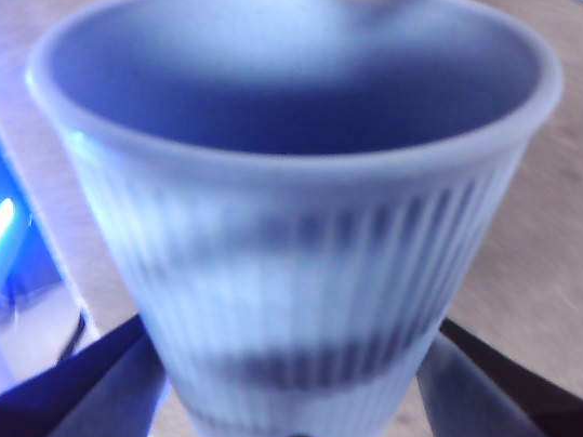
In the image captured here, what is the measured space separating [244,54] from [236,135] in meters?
0.019

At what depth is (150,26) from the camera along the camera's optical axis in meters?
0.096

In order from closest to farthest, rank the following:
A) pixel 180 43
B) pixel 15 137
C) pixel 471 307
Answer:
pixel 180 43
pixel 15 137
pixel 471 307

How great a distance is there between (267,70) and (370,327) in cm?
6.6

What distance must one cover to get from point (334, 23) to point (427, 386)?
0.086 m

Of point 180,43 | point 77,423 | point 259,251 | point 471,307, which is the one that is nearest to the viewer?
point 259,251

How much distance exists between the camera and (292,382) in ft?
0.253

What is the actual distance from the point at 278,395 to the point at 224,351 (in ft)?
0.043

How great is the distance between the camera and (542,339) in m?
0.287

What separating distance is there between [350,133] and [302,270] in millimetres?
65

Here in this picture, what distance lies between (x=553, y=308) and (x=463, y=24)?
237 mm

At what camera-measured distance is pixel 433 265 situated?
0.222 feet

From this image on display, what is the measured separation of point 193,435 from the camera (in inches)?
9.63

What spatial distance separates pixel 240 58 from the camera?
10.9 cm

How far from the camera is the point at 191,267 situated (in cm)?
6.4

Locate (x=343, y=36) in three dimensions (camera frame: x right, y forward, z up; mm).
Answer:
(11, 108, 40)

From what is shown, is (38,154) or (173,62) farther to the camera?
(38,154)

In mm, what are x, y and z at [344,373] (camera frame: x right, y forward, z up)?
(8, 77, -25)

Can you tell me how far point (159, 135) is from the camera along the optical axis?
0.337 feet

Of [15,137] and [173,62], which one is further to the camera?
[15,137]

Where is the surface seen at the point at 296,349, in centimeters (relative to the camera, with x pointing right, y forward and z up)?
(0.1, 7.2, -1.9)

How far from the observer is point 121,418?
9.7 centimetres
